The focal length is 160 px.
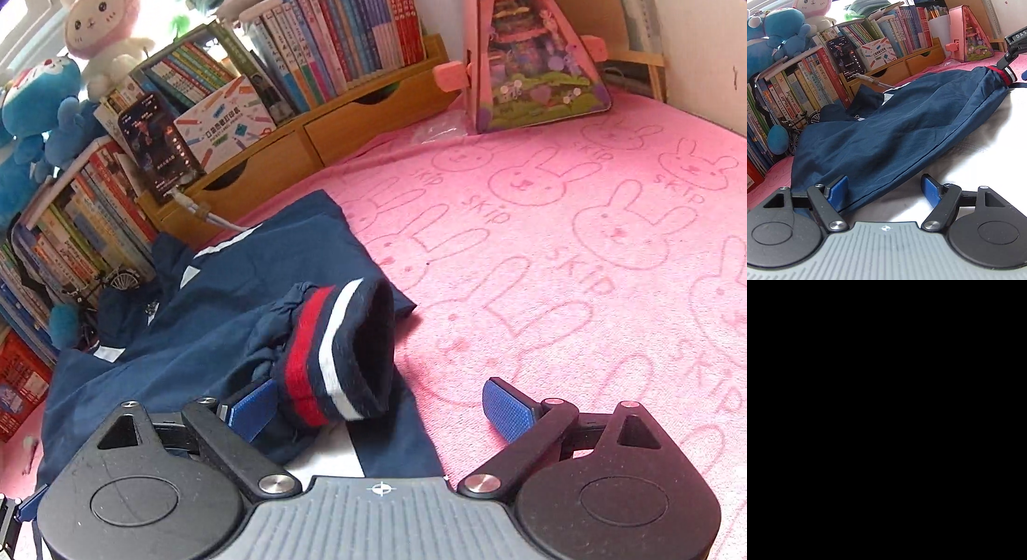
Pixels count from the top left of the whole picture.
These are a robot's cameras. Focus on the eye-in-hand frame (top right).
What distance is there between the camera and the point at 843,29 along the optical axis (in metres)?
0.456

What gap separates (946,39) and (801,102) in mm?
637

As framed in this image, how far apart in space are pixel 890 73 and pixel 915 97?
9.35 inches

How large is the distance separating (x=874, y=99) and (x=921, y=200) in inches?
11.93

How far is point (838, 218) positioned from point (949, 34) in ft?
2.461

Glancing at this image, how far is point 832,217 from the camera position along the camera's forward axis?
6.4cm

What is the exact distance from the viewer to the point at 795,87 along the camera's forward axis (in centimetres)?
41.8

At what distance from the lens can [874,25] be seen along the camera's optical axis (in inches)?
19.66

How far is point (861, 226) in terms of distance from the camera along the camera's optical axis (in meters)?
0.059

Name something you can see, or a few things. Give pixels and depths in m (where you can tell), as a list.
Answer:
- navy sleeve (940, 121): 0.203 m
- jacket (886, 138)
- bookshelf (811, 86): 0.429 m

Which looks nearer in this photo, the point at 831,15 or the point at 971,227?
the point at 971,227

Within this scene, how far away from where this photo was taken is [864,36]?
0.507m

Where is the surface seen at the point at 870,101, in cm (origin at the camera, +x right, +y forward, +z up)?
(-4.1, 39.0, 9.7)

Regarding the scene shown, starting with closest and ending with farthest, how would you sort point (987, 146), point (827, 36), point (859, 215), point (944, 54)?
1. point (859, 215)
2. point (987, 146)
3. point (827, 36)
4. point (944, 54)

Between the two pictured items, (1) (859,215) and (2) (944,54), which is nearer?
(1) (859,215)

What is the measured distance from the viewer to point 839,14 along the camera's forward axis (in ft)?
1.578

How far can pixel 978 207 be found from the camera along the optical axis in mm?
68

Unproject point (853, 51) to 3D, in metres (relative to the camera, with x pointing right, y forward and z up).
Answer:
(-0.112, 0.475, 0.299)
